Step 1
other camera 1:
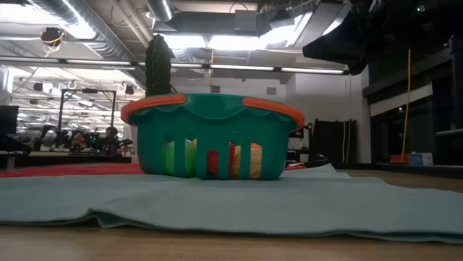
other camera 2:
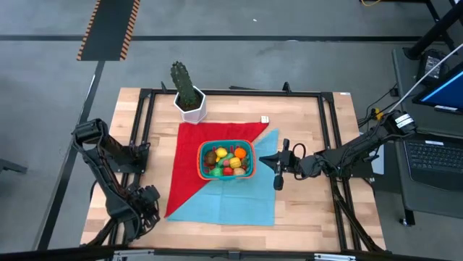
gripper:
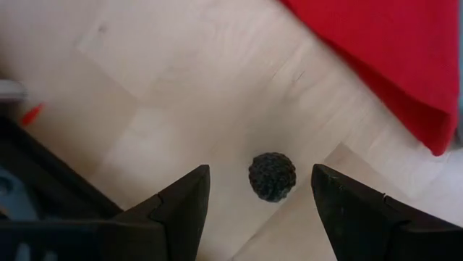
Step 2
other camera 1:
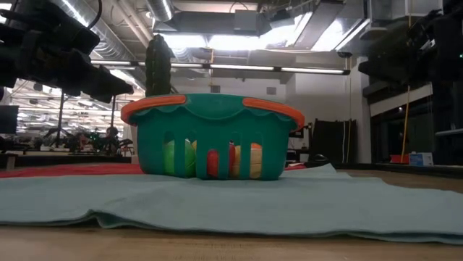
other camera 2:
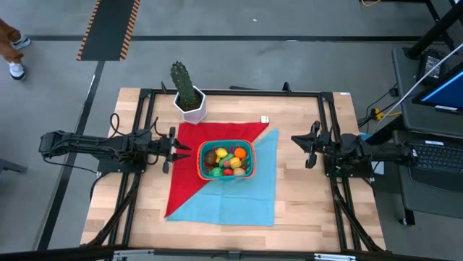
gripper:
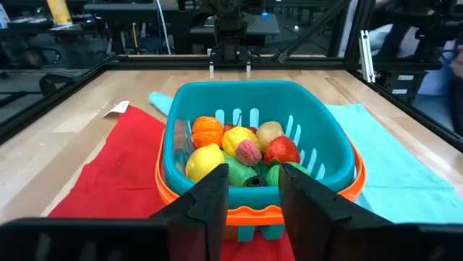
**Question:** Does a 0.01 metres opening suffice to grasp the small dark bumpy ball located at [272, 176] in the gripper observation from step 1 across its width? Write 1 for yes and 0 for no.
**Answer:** 0

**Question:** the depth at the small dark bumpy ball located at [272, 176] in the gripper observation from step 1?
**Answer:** Close to 0.107 metres.

